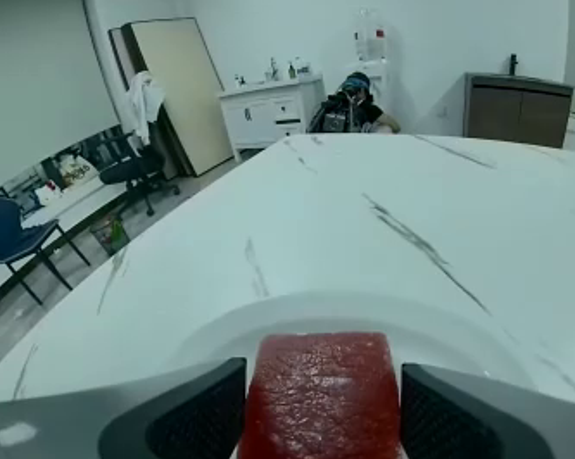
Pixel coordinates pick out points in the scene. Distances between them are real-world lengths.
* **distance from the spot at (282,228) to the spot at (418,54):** 258.7 centimeters
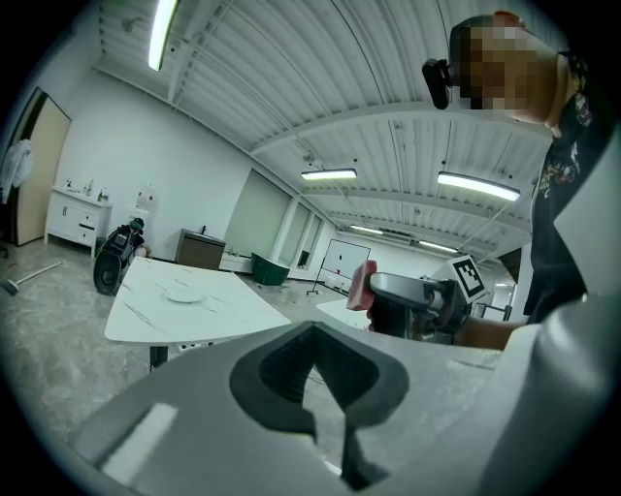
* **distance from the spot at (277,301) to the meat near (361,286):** 297.4 centimeters
